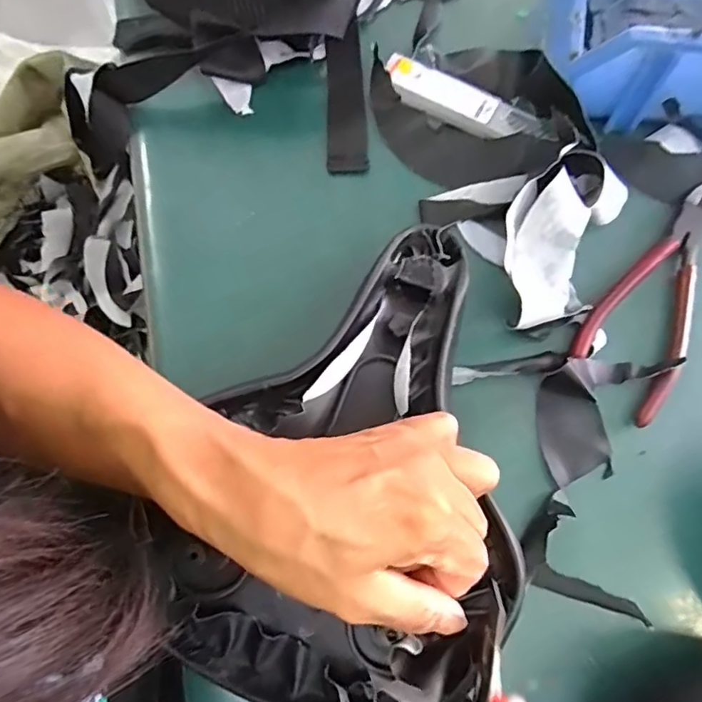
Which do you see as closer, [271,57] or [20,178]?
[271,57]

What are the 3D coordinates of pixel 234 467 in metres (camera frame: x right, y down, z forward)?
(-0.040, 0.042, 0.200)

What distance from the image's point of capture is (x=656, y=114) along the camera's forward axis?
1.135 feet

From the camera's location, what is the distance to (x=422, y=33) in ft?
1.258

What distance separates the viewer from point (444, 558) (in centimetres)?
20.5

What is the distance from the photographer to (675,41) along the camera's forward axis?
0.293 meters

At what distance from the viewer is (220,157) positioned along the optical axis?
380mm

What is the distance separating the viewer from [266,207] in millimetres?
373

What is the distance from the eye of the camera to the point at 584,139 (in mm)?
343

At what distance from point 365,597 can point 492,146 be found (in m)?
0.286

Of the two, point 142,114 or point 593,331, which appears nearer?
point 593,331

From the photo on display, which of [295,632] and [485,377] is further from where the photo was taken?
[485,377]

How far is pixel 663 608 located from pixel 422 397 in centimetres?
17.0

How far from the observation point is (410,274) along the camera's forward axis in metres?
0.302

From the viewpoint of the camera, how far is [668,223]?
343mm

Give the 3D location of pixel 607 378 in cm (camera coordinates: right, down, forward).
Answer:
(15.2, 1.7, 31.9)

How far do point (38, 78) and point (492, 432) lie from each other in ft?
2.528

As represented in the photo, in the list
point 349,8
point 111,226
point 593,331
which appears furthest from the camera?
point 111,226

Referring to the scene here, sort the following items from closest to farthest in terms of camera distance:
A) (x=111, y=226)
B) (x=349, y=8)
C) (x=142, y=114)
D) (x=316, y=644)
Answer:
(x=316, y=644), (x=349, y=8), (x=142, y=114), (x=111, y=226)

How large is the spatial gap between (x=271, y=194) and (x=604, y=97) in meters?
0.219

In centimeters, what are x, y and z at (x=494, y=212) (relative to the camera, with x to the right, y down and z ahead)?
(9.1, -8.6, 34.7)

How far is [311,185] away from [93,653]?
28.9 cm

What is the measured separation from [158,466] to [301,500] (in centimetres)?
5.4
